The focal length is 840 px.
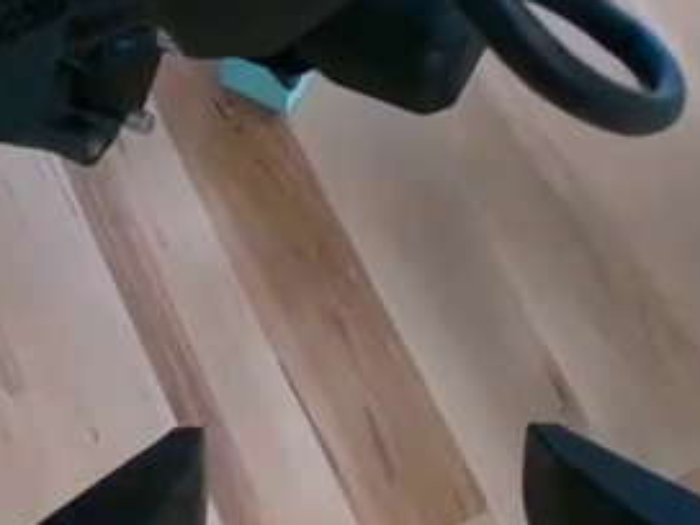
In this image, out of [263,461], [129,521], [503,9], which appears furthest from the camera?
[263,461]

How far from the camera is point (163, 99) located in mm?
339

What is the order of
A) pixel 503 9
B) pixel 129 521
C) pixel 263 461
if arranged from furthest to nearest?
pixel 263 461 → pixel 503 9 → pixel 129 521

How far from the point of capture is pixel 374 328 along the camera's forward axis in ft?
1.012

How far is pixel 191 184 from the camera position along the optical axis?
12.96 inches

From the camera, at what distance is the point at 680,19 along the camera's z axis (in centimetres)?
32.5

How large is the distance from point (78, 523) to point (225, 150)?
26.7 centimetres

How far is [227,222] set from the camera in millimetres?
324

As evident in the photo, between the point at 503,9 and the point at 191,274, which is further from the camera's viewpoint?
the point at 191,274

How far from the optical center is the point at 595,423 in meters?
0.293

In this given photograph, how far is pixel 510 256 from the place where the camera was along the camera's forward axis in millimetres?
310

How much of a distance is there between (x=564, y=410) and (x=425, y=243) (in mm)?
78

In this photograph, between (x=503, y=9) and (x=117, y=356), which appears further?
(x=117, y=356)

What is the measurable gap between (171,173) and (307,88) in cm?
6.4

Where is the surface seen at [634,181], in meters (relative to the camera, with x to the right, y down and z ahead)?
(0.102, -0.029, 0.312)

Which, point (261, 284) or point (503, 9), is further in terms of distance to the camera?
point (261, 284)

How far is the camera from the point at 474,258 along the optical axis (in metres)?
0.311

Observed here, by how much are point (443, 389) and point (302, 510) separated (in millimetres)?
67

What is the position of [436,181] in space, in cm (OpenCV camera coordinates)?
(3.2, -3.0, 31.9)

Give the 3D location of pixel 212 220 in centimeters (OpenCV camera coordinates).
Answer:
(-5.4, -1.6, 32.5)

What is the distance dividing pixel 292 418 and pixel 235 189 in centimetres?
9.2

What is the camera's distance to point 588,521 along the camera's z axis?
0.086 meters

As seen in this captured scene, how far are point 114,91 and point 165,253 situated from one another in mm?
143
